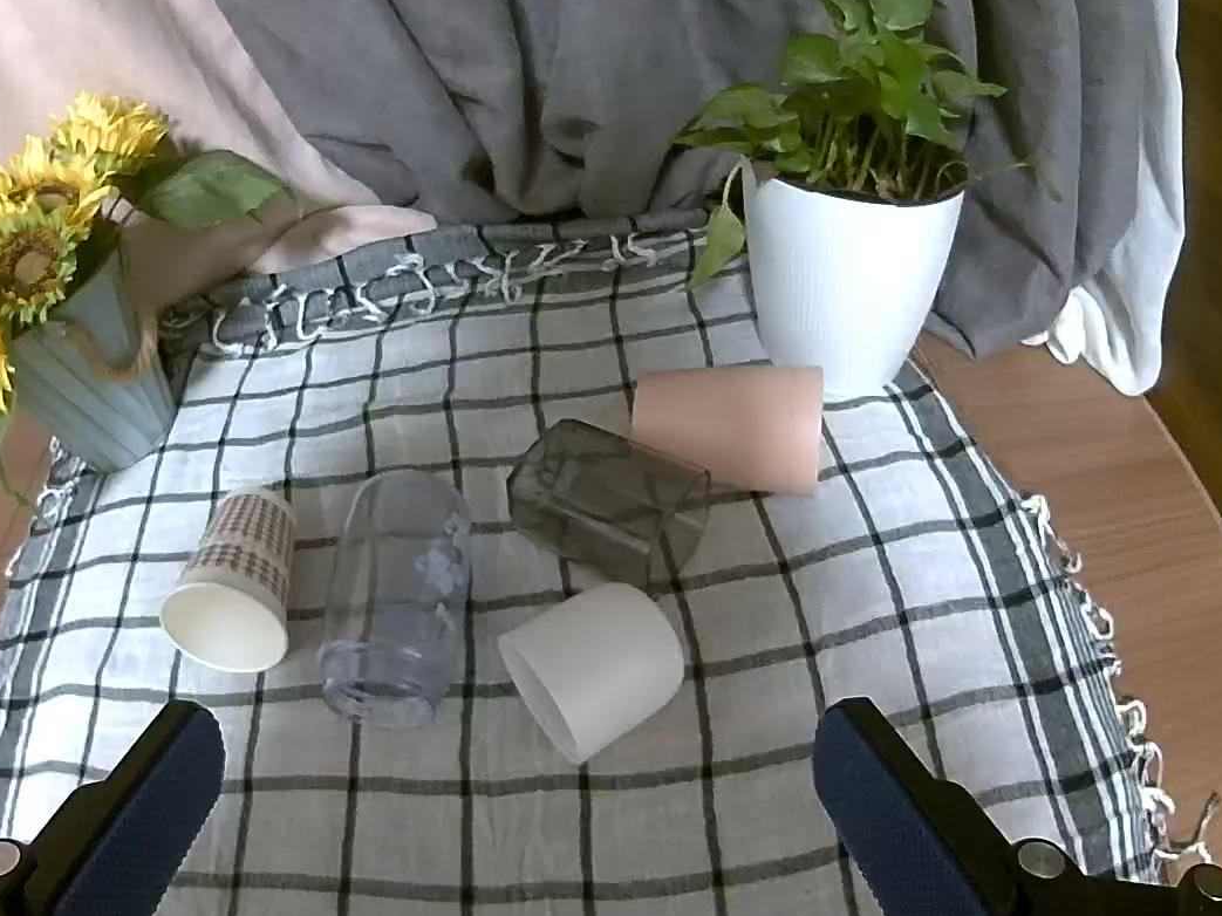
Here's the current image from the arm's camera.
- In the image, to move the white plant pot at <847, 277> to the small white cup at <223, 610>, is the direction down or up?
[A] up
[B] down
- B
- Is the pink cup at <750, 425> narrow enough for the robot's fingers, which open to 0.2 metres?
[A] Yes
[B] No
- A
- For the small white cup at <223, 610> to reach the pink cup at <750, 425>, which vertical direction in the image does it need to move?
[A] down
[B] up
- B
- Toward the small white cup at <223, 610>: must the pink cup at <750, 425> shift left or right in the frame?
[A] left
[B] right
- A
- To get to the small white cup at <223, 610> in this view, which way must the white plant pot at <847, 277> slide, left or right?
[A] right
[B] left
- B
